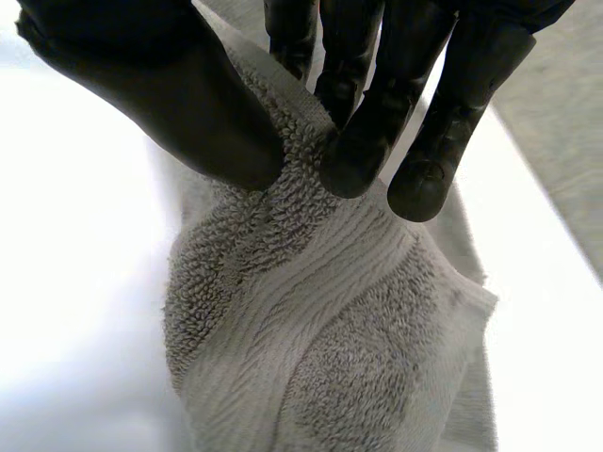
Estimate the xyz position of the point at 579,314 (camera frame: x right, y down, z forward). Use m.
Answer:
(0.379, 0.123, 0.494)

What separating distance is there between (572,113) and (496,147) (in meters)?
0.140

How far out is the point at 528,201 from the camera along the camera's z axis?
1.930 ft

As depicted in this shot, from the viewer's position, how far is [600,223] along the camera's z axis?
1.929ft

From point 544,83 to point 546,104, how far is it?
4.0 cm

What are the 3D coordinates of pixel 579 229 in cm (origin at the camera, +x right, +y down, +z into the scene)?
(46.8, 1.1, 61.0)

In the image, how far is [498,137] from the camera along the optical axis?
66.9 centimetres

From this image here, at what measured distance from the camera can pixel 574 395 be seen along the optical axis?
39.8 centimetres

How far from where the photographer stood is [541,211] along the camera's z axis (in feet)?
1.969

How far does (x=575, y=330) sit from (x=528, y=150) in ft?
1.168

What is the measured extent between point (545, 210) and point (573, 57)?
273 millimetres

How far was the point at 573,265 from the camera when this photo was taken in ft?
1.842

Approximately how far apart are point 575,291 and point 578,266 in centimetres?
7.3

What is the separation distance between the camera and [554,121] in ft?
2.137

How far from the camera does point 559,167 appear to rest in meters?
0.642

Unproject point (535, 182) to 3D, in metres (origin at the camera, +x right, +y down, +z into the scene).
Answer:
(0.422, -0.072, 0.655)

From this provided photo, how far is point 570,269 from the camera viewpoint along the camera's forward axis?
1.790ft
